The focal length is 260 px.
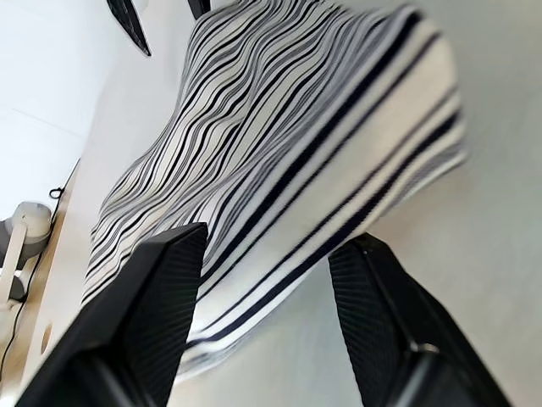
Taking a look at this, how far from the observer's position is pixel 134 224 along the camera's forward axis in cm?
21.9

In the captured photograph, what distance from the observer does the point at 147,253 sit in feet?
0.226

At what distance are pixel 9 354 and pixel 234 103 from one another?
24.77 inches

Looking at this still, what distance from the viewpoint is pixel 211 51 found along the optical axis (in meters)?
0.207

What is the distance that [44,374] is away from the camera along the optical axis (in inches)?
1.70

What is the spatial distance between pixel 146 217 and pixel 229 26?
0.167 m

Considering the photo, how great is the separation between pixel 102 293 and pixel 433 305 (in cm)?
7.5

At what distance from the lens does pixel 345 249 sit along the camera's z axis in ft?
0.264

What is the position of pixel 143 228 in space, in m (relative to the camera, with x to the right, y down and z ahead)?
(-0.106, 0.009, 0.209)

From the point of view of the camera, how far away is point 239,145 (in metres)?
0.166

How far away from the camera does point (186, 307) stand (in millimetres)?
79

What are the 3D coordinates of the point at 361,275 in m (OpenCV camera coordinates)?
(0.024, 0.016, 0.069)

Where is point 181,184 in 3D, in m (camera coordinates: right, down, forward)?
(-0.070, -0.025, 0.196)

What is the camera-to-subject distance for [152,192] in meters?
0.221

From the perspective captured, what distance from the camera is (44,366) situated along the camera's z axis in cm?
4.5
